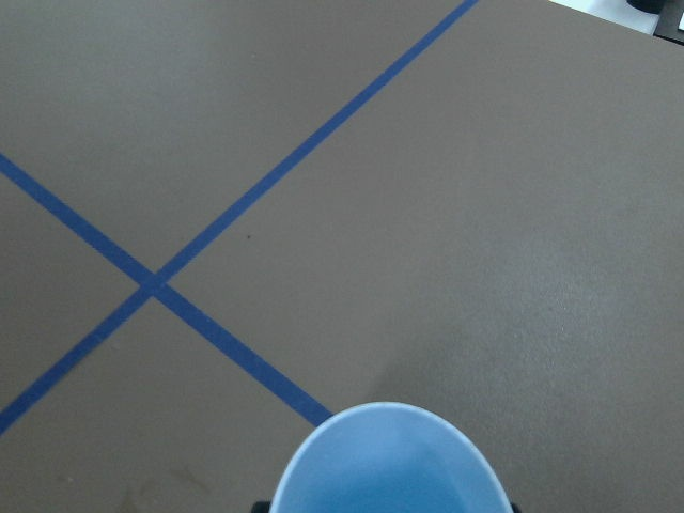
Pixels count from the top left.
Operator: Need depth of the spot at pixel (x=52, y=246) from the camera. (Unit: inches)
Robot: 12.4 in
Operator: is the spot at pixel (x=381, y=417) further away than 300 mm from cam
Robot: no
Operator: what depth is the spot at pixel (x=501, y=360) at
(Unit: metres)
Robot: 0.259 m
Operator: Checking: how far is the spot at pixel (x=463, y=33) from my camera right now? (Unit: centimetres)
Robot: 41.0 cm
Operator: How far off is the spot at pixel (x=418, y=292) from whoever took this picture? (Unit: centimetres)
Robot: 28.3 cm
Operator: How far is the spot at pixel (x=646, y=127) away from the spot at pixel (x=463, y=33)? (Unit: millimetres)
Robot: 162 mm
